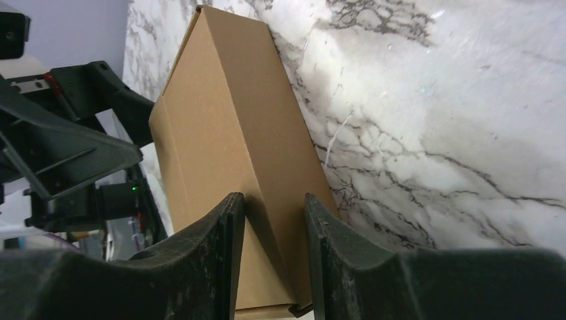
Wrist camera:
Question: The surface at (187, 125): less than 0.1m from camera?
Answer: nope

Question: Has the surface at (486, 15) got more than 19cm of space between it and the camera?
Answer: nope

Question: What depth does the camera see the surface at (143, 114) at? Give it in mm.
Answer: around 311mm

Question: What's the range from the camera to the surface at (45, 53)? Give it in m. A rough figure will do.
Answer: around 0.54m

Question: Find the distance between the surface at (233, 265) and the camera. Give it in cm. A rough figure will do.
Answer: around 11cm

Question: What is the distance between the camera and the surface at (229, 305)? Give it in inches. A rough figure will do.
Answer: around 4in

